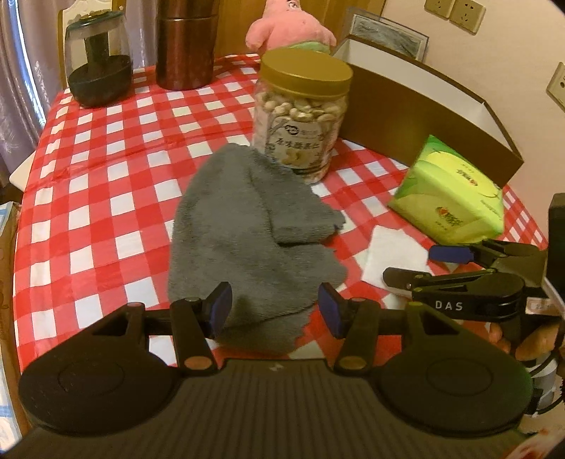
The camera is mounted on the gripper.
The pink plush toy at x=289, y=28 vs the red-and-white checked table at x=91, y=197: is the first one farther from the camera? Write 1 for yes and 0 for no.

1

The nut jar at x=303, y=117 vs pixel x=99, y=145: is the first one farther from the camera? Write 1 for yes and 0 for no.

0

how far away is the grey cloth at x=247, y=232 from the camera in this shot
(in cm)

21.8cm.

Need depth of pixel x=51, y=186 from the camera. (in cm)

24.4cm.

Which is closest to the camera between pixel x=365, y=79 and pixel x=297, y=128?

Pixel x=297, y=128.

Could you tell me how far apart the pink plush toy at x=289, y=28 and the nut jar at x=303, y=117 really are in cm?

32.8cm.

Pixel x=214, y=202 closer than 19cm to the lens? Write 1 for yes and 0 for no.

0

